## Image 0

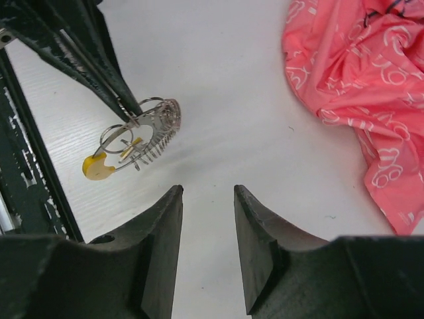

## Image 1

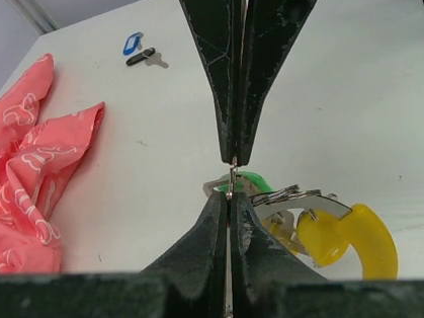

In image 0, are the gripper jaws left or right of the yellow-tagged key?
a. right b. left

a.

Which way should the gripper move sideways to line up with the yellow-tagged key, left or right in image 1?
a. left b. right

b.

